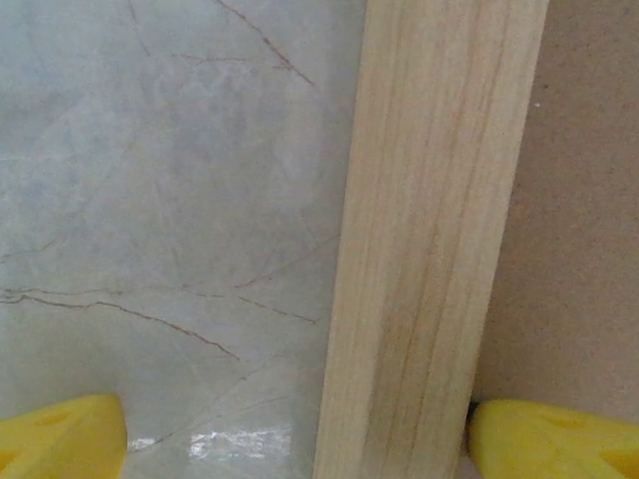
Please tell me the depth of point x=523, y=241 as seen from the camera. [metres] 0.105m.
Please tell me the depth of point x=272, y=415 as seen from the camera. [metres] 0.104m.
Please tell me the depth of point x=54, y=380 as seen from the camera. [metres] 0.091m.
Please tell me the depth of point x=479, y=309 as seen from the camera. [metres] 0.081m.
Please tell me the depth of point x=20, y=73 as seen from the camera. [metres] 0.075m.
